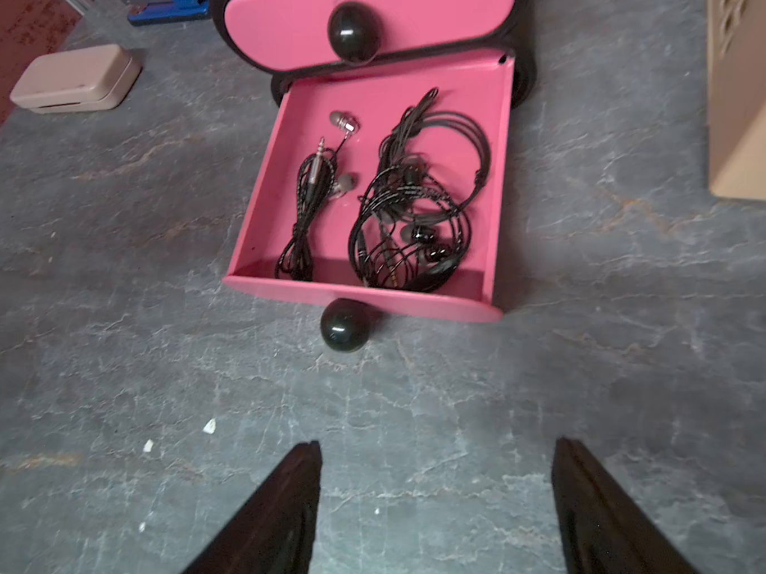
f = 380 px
Would the fingertips stop short of the black knob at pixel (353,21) with the gripper advancing 100 mm?
yes

Relative to the bottom drawer at pixel (372,93), is the gripper on the right?
yes

From the camera's view, does the gripper sit left or right of the black knob?
right

Would getting the black knob to the bottom drawer at pixel (372,93) involve moving it closer to the camera or farther from the camera?
farther

